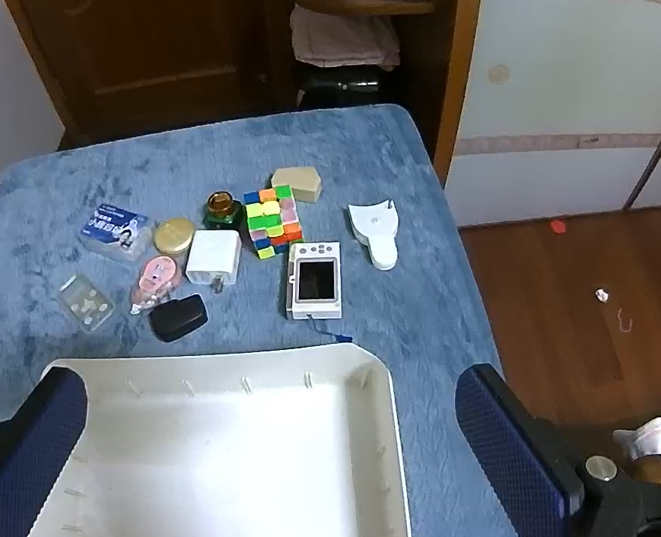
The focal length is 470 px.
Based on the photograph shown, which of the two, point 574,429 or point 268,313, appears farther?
point 574,429

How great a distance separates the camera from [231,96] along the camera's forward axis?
5.131 ft

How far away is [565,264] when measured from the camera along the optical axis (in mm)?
1289

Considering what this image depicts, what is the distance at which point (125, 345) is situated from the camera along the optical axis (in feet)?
1.520

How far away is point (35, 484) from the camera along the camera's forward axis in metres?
0.077

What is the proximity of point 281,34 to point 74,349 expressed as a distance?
1232 mm

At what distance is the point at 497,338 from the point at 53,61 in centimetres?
165.3

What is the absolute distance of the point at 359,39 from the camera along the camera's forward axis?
108.4cm

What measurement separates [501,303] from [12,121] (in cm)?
155.8

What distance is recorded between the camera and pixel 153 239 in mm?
537

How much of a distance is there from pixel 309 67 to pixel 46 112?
3.227ft

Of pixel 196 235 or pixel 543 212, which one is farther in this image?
pixel 543 212

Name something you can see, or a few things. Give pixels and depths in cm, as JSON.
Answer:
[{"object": "counter", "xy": [426, 347], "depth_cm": 46.3}, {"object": "desk", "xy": [426, 309], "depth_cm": 48.6}]

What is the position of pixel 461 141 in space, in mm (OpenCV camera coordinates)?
(314, -292, 1051)

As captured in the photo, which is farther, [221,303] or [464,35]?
[464,35]

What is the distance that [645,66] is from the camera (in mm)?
879

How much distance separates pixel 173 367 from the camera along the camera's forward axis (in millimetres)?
384

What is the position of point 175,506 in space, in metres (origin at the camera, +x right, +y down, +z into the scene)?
(-0.136, 0.223, 0.377)
